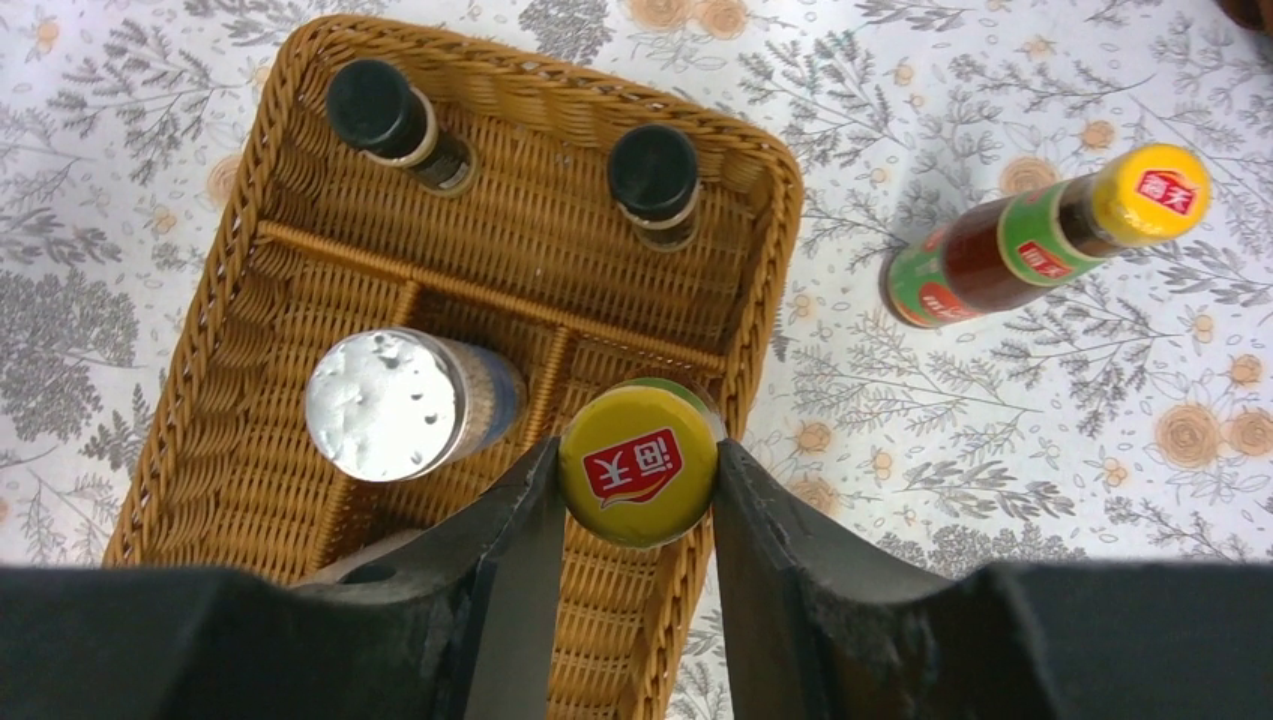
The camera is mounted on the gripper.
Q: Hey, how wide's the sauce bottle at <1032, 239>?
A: About 39 millimeters.
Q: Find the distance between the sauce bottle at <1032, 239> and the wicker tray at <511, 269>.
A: I get 272 millimeters.
